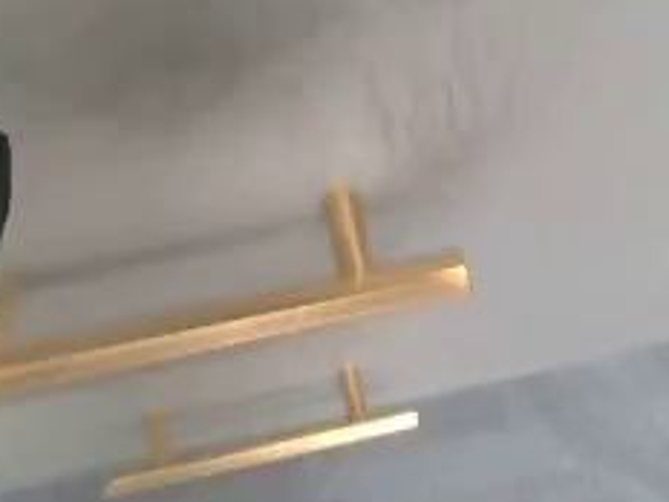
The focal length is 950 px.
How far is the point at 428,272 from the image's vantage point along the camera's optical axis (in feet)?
0.92

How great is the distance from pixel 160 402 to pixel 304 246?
0.16 meters

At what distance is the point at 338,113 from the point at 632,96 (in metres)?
0.09

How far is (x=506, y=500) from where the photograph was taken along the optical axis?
2.174ft

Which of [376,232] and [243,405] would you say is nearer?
[376,232]

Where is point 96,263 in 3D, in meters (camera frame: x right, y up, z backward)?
(-0.069, -0.004, -0.274)

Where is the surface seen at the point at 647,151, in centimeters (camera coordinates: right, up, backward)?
(10.2, 3.3, -31.0)

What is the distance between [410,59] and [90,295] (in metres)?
0.13

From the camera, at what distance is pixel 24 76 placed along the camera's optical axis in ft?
0.61

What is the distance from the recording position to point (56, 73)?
0.19m

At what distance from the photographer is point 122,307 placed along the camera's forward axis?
1.015ft

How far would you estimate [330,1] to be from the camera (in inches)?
7.50

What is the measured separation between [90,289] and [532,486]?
1.492ft

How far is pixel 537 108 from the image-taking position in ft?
0.85

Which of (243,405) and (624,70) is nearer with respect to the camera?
(624,70)

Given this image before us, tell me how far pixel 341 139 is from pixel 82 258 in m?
0.08

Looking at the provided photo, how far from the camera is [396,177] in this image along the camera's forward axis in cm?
27.5

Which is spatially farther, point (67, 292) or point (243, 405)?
point (243, 405)

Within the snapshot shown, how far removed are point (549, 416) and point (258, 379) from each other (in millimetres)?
318

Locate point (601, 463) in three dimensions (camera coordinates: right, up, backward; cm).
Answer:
(18.3, -14.5, -66.9)

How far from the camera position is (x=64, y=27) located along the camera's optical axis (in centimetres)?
17.6
